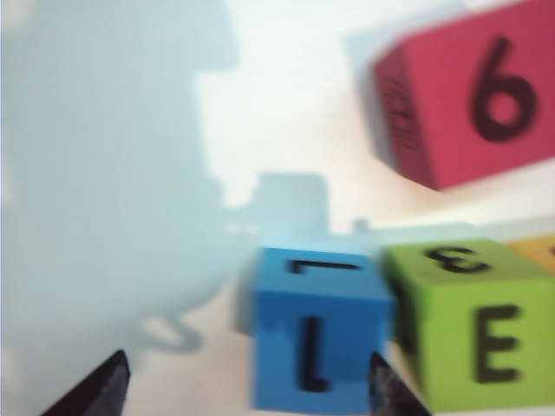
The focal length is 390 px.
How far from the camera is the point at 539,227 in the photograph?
7.26 inches

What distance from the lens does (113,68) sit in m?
0.17

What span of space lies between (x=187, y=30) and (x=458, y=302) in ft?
0.50

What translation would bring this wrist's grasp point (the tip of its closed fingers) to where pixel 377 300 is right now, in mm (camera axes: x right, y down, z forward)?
(40, -7, 37)

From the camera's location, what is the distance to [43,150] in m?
0.18

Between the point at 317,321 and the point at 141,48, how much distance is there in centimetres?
13.6

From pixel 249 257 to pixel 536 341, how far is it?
0.399 feet

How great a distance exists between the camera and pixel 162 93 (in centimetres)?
17.6

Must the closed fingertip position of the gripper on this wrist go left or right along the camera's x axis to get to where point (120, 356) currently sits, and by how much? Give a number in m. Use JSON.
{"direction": "left", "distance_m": 0.029}

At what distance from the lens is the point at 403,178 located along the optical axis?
7.15 inches

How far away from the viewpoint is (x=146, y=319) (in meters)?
0.20

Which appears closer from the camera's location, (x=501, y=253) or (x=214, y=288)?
(x=501, y=253)

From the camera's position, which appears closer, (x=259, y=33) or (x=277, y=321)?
(x=277, y=321)

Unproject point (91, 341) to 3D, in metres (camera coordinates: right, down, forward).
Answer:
(-0.101, 0.070, 0.207)

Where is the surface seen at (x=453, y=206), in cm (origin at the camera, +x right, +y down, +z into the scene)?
(7.8, -0.1, 18.4)

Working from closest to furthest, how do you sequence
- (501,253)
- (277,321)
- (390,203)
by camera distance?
(277,321)
(501,253)
(390,203)

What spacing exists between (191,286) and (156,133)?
0.08m

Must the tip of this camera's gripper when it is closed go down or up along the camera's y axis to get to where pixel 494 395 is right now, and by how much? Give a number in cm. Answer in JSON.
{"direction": "down", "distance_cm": 3.2}

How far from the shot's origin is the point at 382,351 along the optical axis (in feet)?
0.44

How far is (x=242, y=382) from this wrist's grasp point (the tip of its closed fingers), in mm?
127

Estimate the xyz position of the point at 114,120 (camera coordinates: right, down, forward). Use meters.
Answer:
(-0.077, -0.041, 0.180)

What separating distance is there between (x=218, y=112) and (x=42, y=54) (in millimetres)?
80

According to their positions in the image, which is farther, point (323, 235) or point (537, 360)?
point (323, 235)

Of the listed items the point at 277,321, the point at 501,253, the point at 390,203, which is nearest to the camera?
the point at 277,321

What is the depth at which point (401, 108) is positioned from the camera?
145 millimetres

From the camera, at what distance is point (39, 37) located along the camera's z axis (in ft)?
0.56

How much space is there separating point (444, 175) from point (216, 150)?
10.0 cm
